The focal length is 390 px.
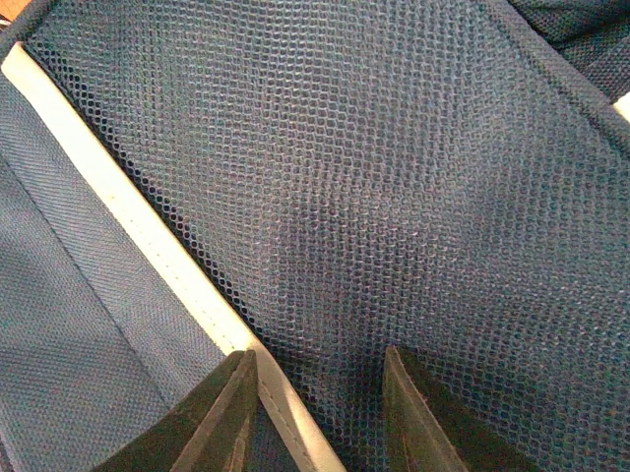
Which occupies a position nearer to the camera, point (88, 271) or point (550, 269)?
point (550, 269)

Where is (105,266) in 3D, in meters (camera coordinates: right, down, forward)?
(-0.064, 0.010, 0.117)

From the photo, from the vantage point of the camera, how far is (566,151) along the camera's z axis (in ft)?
0.29

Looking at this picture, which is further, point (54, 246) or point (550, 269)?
point (54, 246)

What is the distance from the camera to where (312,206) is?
0.327 ft

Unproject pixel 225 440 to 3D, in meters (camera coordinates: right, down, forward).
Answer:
(-0.015, 0.035, 0.066)

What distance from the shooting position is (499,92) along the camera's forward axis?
9.3cm

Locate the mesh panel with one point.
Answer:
(374, 177)

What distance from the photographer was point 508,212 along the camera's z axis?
91 mm

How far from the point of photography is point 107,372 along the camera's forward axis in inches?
4.45

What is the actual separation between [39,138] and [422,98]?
0.367 feet

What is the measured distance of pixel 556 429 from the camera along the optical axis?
0.286 ft

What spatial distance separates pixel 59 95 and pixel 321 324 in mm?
99

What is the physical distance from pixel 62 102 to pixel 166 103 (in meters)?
0.03

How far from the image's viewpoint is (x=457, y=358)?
0.302 feet

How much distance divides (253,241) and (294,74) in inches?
1.77

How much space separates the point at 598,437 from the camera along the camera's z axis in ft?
0.28
